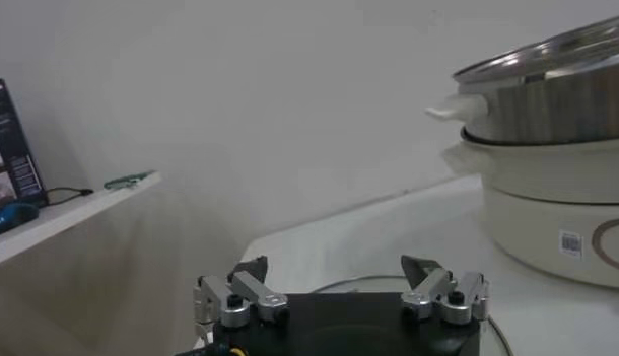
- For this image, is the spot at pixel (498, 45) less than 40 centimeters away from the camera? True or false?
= False.
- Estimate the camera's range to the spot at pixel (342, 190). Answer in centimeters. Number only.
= 71.3
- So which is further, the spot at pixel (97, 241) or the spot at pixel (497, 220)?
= spot at pixel (97, 241)
